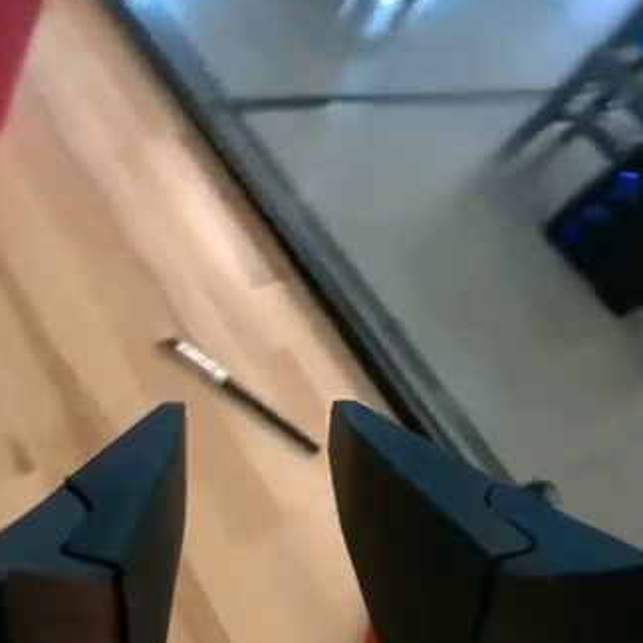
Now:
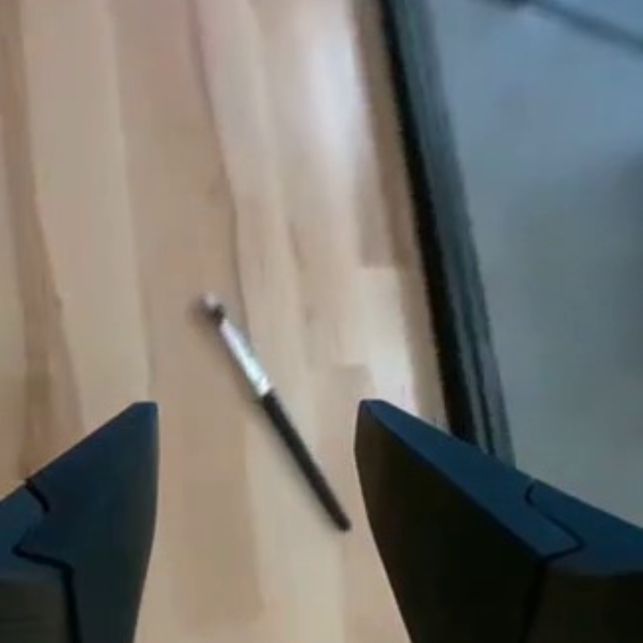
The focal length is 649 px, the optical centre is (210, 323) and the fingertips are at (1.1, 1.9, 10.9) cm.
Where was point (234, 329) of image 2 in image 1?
[187, 347]
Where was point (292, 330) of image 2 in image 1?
[226, 339]
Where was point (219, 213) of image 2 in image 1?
[152, 287]
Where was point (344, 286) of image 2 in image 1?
[249, 306]
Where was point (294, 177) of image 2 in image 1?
[191, 257]
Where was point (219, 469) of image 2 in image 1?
[211, 438]
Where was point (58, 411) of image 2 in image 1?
[96, 429]
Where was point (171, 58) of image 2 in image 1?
[82, 208]
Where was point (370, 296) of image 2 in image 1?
[268, 307]
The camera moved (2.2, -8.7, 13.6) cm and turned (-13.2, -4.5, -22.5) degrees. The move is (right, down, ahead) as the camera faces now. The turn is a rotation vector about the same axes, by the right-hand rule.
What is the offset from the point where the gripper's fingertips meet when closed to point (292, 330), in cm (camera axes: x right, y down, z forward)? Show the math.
In image 1: (226, 339)
Lens distortion: small
Corrected for the turn = (226, 339) rotated by (13.2, 4.5, 22.5) degrees = (299, 206)
Shift in y = 206 - 330 = -124 px
Pixels from centre = 206 - 323 = -117 px
Depth = (focal length * move down - pixels from centre * move ahead) / shift = (649 * (-8.7) - (-117) * 13.6) / (-124) = (-5646.3 - (-1591.2)) / (-124) = -4055.1 / (-124) = 32.7 cm
Right of the camera = (x - centre x) * depth / focal length = (292 - 210) * 32.7 / 649 = 4.1 cm
Down from the camera = (y - centre y) * depth / focal length = (330 - 323) * 32.7 / 649 = 0.4 cm
Offset = (right, down, depth) - fingertips = (4.1, 0.4, 32.7) - (1.1, 1.9, 10.9) = (3.0, -1.5, 21.8) cm
Between the fingers? no
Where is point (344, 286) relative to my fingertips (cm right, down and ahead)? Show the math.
In image 1: (249, 306)
Lens distortion: small
Corrected for the turn = (249, 306) rotated by (13.2, 4.5, 22.5) degrees = (335, 183)
Shift in y = 183 - 286 = -103 px
Pixels from centre = 183 - 323 = -140 px
Depth = (focal length * move down - pixels from centre * move ahead) / shift = (649 * (-8.7) - (-140) * 13.6) / (-103) = (-5646.3 - (-1904)) / (-103) = -3742.3 / (-103) = 36.3 cm
Right of the camera = (x - centre x) * depth / focal length = (344 - 210) * 36.3 / 649 = 7.5 cm
Down from the camera = (y - centre y) * depth / focal length = (286 - 323) * 36.3 / 649 = -2.1 cm
Offset = (right, down, depth) - fingertips = (7.5, -2.1, 36.3) - (1.1, 1.9, 10.9) = (6.4, -4.0, 25.4) cm
Between the fingers? no
